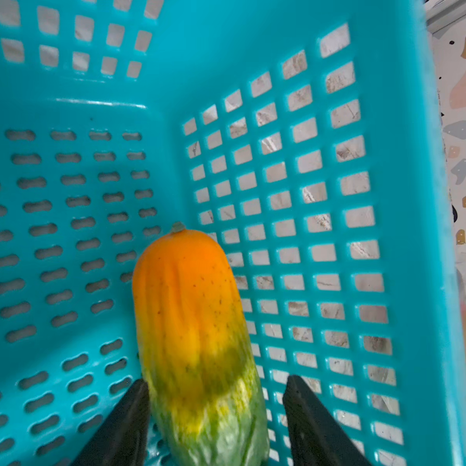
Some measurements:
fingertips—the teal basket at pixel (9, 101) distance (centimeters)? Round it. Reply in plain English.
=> I estimate 13 centimeters.
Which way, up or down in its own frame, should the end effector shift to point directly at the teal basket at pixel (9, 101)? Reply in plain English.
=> Shift up.
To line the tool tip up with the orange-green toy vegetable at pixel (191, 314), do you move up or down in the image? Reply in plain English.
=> In the picture, up.
